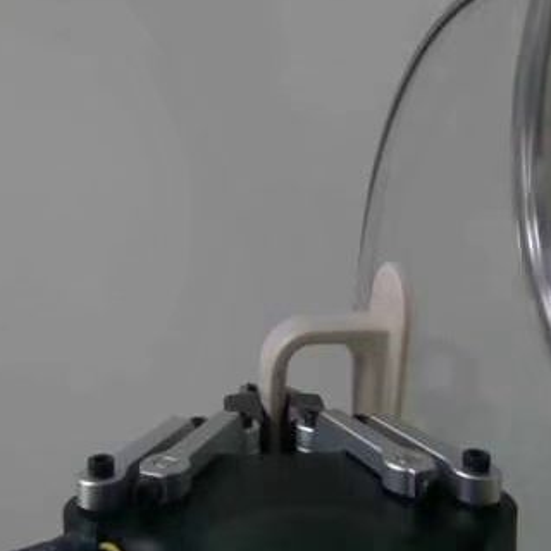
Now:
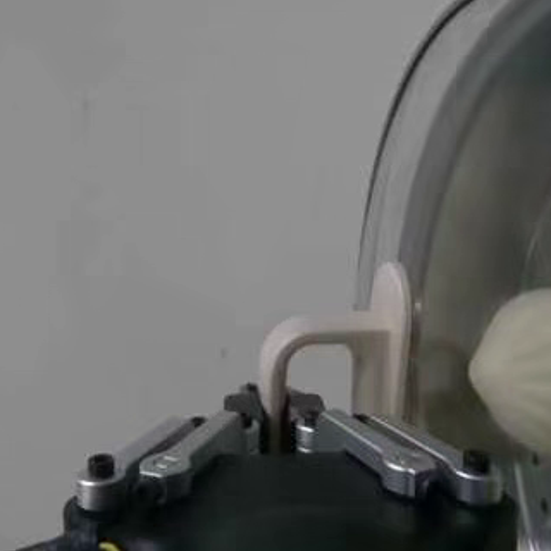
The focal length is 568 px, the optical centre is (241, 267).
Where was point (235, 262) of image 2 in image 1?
[337, 110]
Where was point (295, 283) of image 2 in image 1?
[397, 128]
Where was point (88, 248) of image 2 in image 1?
[196, 104]
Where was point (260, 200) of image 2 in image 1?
[361, 46]
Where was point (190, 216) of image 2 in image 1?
[292, 66]
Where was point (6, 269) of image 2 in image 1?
[119, 129]
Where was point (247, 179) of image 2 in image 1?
[347, 26]
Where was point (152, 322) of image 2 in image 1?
[258, 174]
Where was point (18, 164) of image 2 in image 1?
[128, 25]
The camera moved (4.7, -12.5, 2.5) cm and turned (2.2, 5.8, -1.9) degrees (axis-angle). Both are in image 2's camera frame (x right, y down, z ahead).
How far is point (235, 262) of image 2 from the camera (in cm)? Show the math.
Same point in image 1: (337, 110)
Lens distortion: small
Without the rotation = (337, 110) rotated by (-2.2, -5.8, 1.9) degrees = (283, 137)
Disparity in y = 137 - 262 = -125 px
Pixels from centre = 137 - 267 = -130 px
Depth = (focal length * move down - pixels from centre * move ahead) / disparity = (568 * (-12.5) - (-130) * 2.5) / (-125) = (-7100 - (-325)) / (-125) = -6775 / (-125) = 54.2 cm
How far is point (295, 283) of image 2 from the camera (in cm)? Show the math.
Same point in image 1: (397, 128)
Lens distortion: small
Without the rotation = (397, 128) rotated by (-2.2, -5.8, 1.9) degrees = (340, 158)
Disparity in y = 158 - 283 = -125 px
Pixels from centre = 158 - 267 = -109 px
Depth = (focal length * move down - pixels from centre * move ahead) / disparity = (568 * (-12.5) - (-109) * 2.5) / (-125) = (-7100 - (-272.5)) / (-125) = -6827.5 / (-125) = 54.6 cm
